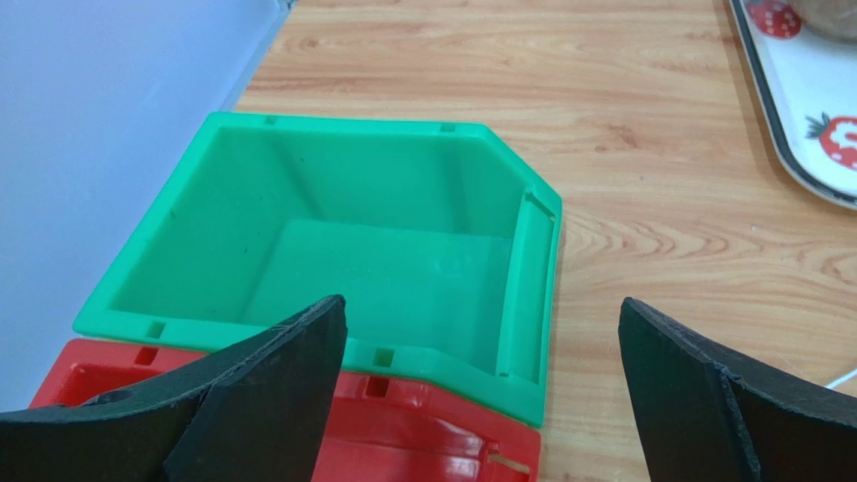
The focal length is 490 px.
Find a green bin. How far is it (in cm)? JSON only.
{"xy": [395, 214], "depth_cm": 27.8}
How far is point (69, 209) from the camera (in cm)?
30.8
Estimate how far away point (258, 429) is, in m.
0.093
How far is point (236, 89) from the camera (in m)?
0.431
